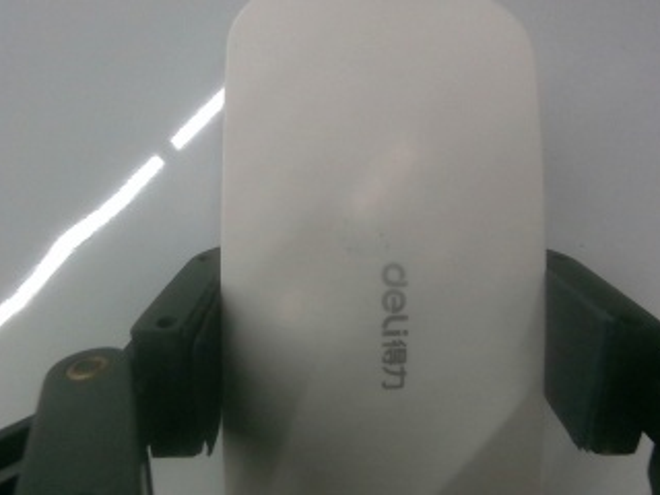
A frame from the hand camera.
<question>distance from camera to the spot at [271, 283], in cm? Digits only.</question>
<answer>8.6</answer>
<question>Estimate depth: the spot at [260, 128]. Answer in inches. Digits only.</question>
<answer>3.4</answer>
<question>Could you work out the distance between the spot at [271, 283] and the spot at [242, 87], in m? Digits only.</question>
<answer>0.038</answer>
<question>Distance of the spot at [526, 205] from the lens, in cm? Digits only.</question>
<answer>8.7</answer>
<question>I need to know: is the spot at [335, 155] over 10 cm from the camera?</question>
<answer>no</answer>
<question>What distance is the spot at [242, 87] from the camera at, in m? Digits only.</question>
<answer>0.087</answer>
